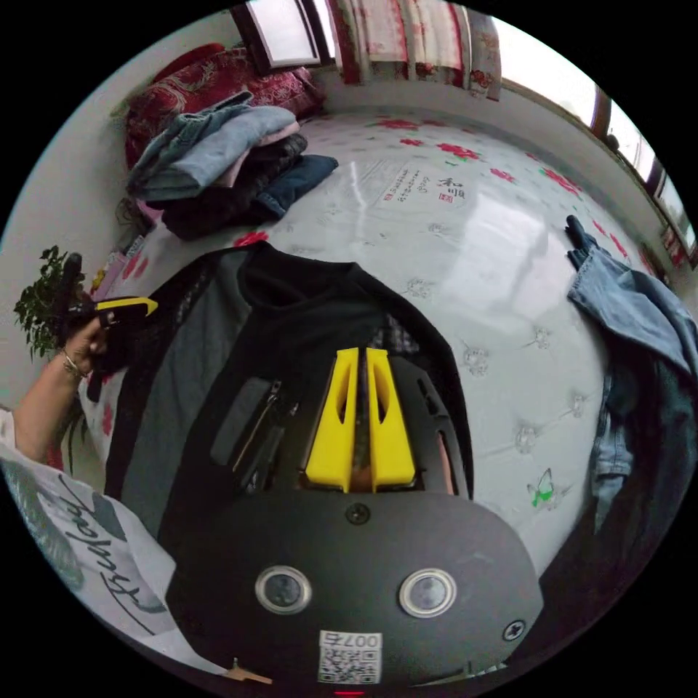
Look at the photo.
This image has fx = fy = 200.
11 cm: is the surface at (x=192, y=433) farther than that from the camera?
Yes.
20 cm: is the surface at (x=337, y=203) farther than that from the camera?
Yes.
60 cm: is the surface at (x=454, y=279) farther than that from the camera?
No.
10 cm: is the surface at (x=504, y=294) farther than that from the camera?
Yes.
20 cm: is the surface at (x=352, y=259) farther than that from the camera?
Yes.
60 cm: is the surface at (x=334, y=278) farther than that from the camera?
No.
